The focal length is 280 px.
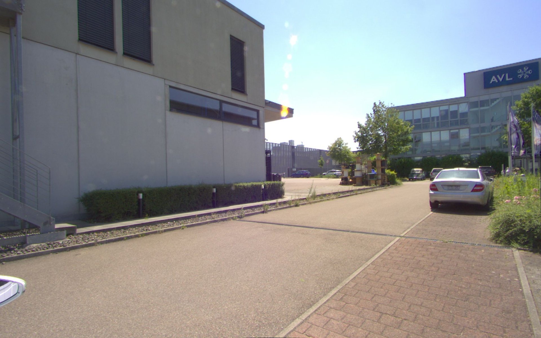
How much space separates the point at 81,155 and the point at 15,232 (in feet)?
10.0

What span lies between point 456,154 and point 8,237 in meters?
47.9

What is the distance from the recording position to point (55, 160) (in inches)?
310

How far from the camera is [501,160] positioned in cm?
3449

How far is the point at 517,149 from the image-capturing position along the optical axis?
21929 mm

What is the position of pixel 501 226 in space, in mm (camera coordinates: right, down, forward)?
(4591, 1003, 5514)

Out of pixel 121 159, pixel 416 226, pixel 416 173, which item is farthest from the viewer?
pixel 416 173

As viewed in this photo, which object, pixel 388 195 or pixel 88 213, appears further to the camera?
pixel 388 195

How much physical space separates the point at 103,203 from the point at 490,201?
12.1 meters

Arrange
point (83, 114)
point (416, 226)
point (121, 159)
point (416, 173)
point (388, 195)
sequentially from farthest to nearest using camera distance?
point (416, 173) → point (388, 195) → point (121, 159) → point (83, 114) → point (416, 226)

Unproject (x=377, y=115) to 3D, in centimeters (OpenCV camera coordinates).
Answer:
(1483, -779, 3850)

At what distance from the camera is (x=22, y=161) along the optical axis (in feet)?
21.0

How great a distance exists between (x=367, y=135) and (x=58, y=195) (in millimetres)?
35098

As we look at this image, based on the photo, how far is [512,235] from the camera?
203 inches

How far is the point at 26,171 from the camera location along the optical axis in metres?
6.53

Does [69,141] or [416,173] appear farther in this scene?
[416,173]

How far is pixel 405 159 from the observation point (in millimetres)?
41166

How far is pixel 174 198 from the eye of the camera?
9.42m

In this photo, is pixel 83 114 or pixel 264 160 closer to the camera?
pixel 83 114

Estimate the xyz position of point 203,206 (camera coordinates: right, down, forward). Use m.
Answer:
(-2.57, 1.17, 10.50)

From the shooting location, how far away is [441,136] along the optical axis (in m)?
41.7

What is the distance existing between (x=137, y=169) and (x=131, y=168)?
228 millimetres

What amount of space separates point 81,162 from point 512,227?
1085cm
